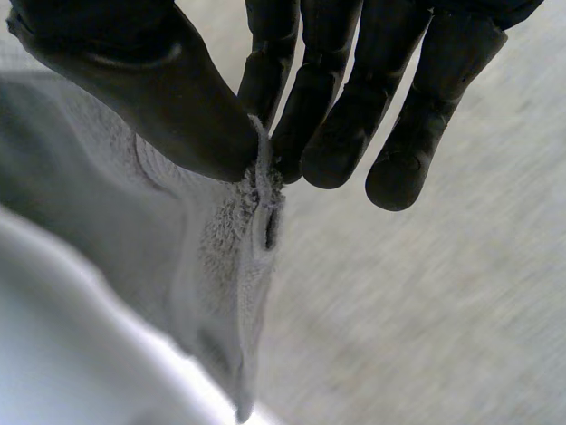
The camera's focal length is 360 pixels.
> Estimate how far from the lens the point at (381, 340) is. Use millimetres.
529mm
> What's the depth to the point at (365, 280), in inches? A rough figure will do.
21in
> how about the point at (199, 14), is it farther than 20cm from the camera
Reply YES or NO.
YES
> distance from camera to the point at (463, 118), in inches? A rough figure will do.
20in
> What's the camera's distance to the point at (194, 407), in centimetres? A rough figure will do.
49cm
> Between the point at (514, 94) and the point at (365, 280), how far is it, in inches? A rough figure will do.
13in
